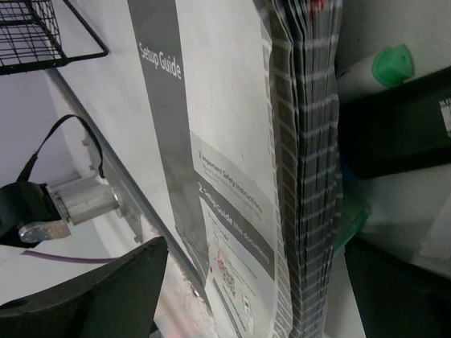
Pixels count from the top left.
(1) If you faced the camera, which of your ears, left or right, would be farther from the green-capped marker at column 386, row 68?
Solution: right
(2) Scanning the image from left to right, would you reach the green-capped marker at column 386, row 68 before or after the gripper?
Solution: after
(3) To find the black box at column 434, row 113 in a copy of this photo rotated 180 degrees, should you look on the left or right?
Solution: left
(4) If this photo were printed as a transparency, would the black box at column 434, row 113 appear on the left or right when viewed face-up?
Solution: right
